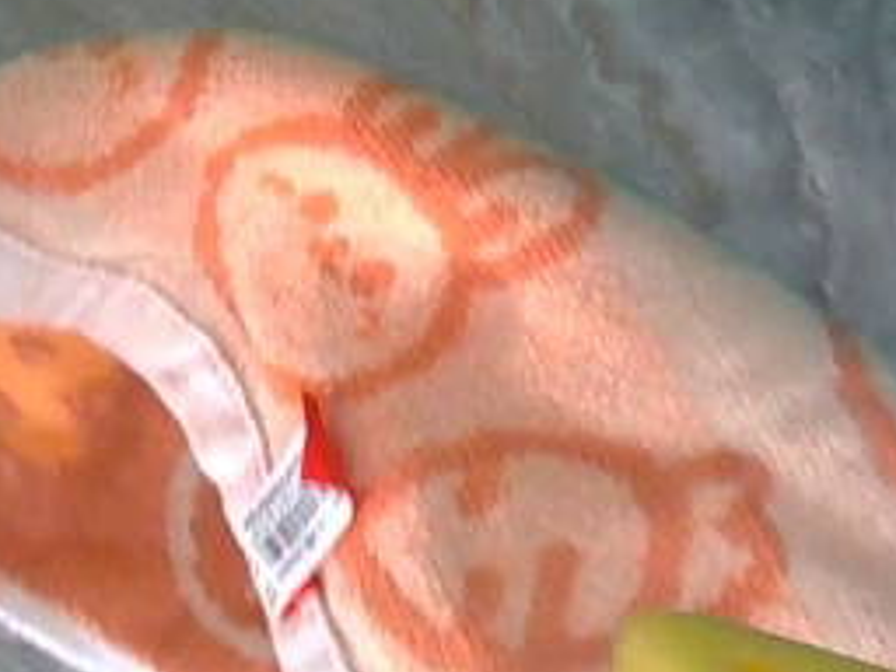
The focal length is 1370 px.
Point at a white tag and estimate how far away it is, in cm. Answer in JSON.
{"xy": [295, 519], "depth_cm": 20.8}
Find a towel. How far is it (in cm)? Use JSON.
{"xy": [288, 393], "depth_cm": 21.3}
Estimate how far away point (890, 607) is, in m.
0.179
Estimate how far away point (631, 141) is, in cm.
22.7
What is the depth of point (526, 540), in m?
0.191
